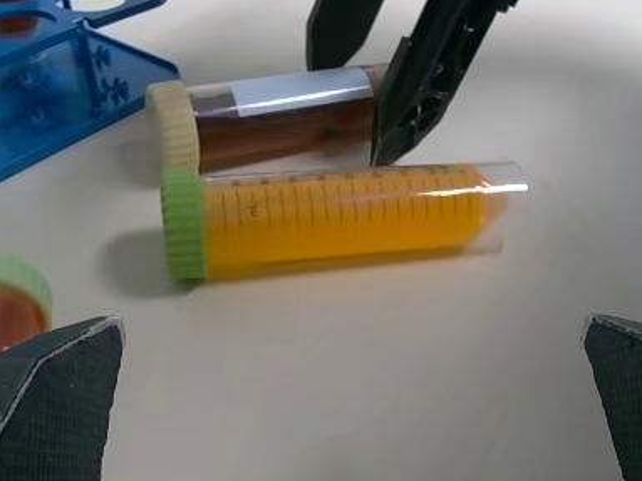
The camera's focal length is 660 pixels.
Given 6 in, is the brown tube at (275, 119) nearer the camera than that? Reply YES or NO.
NO
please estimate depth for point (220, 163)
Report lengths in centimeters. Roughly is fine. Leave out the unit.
25
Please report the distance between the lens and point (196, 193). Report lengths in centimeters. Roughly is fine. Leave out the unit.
20
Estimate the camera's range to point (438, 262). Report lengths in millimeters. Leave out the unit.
218
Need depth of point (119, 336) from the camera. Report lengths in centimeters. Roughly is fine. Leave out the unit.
10
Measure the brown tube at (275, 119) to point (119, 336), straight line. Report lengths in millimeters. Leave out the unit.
162
